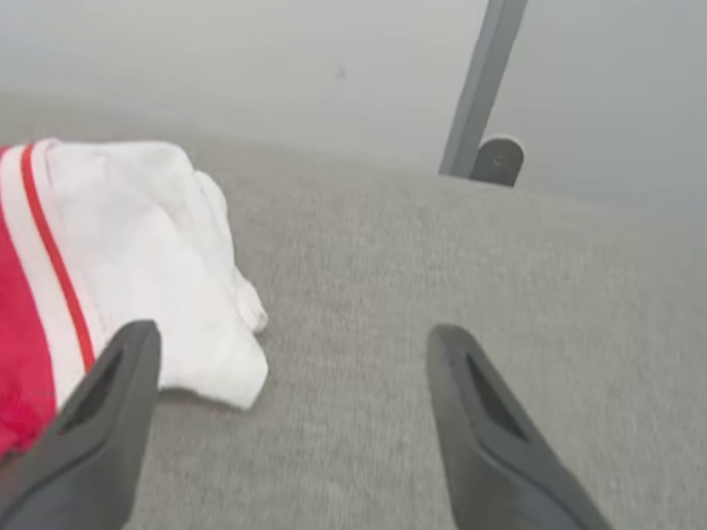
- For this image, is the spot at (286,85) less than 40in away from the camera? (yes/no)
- Yes
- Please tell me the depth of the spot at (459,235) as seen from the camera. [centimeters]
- About 32.1cm.
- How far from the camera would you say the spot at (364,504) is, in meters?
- Roughly 0.204m from the viewpoint.
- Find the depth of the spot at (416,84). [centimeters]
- It's roughly 56.3cm from the lens.
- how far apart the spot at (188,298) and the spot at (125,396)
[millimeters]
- Approximately 112mm.
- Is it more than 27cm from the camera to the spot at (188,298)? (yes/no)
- No
